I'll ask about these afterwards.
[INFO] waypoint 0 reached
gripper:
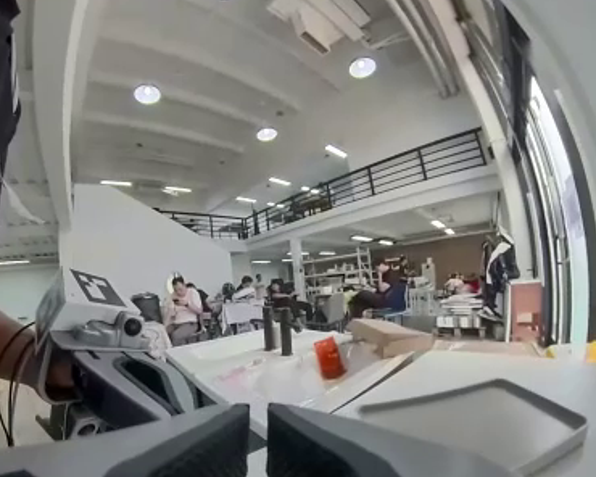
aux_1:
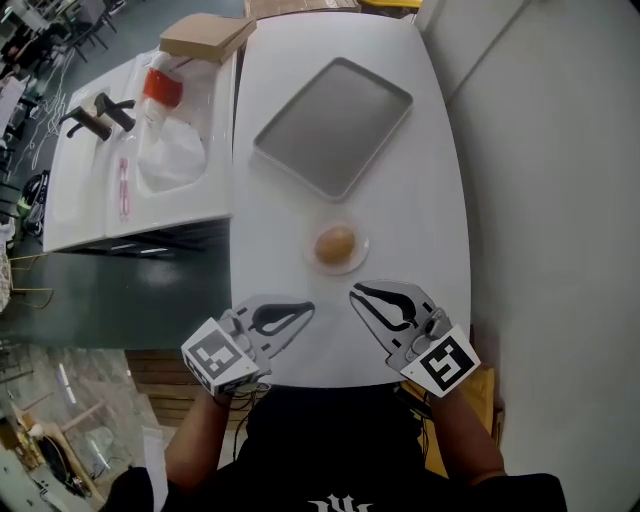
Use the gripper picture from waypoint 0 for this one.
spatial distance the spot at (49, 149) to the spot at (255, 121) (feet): 16.0
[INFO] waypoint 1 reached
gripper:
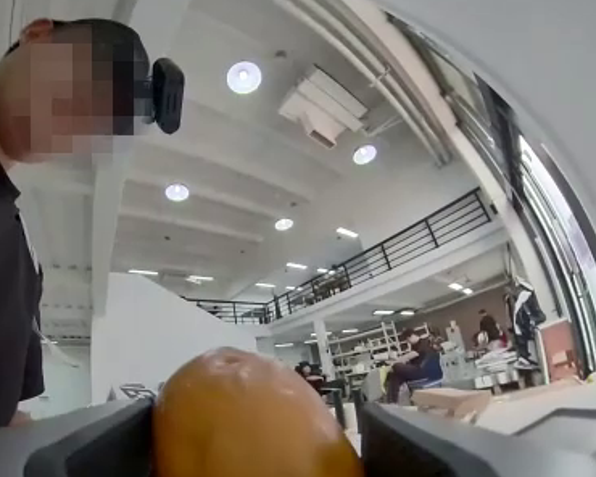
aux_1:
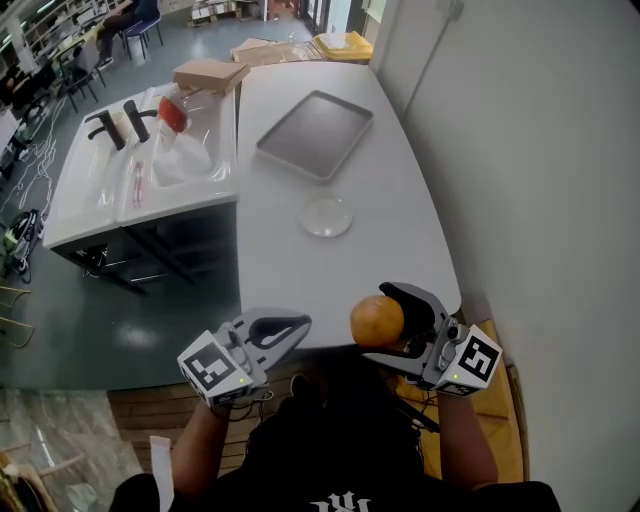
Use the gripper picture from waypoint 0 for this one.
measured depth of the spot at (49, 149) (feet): 4.6
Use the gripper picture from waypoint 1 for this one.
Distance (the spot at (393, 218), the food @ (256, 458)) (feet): 20.4
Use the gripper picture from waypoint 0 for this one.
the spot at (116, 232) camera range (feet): 12.8
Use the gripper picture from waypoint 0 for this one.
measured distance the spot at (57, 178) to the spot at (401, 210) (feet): 19.1
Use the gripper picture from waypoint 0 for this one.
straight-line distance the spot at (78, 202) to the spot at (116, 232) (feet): 3.1
